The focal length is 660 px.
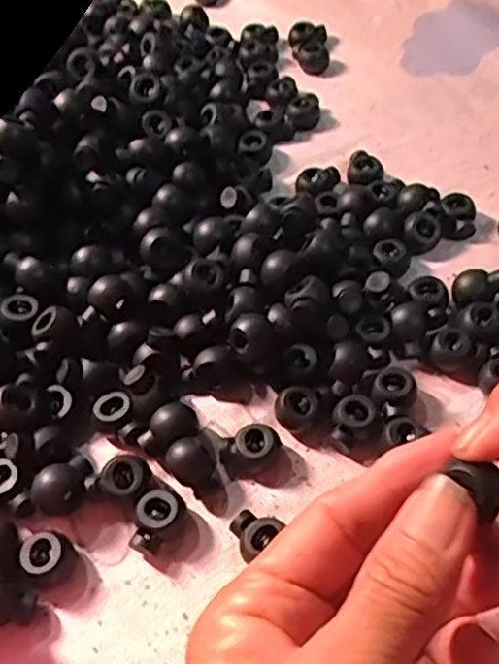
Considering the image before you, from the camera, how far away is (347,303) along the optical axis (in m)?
0.265

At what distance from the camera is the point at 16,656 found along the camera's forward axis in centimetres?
21.3

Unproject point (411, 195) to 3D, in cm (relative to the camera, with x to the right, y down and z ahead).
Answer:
(7.5, -6.3, 30.8)

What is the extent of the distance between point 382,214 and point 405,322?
0.209ft

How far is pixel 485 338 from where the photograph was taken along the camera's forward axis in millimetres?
262

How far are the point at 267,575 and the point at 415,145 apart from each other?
24.7cm

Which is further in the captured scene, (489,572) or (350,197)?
(350,197)

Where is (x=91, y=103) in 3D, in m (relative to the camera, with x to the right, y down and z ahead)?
(-0.072, -0.104, 0.313)

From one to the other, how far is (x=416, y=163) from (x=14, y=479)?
0.239m

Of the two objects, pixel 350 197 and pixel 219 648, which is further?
pixel 350 197

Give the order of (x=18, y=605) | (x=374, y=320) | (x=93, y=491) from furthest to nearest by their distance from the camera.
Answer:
(x=374, y=320), (x=93, y=491), (x=18, y=605)

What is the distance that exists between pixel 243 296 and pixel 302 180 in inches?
3.43

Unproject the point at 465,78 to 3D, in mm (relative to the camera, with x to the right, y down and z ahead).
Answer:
(122, -143, 376)

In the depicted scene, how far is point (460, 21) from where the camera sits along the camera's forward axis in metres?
0.405

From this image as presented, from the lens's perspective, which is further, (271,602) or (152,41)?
(152,41)

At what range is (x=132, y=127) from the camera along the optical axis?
0.317m

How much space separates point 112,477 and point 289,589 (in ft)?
0.285

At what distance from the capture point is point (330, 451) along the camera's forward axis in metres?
0.248

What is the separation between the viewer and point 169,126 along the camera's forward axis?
12.66 inches

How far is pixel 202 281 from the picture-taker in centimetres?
26.9

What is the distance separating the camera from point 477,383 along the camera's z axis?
259mm

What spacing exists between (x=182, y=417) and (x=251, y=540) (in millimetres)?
53

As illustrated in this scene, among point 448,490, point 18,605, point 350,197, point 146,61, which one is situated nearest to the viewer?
point 448,490
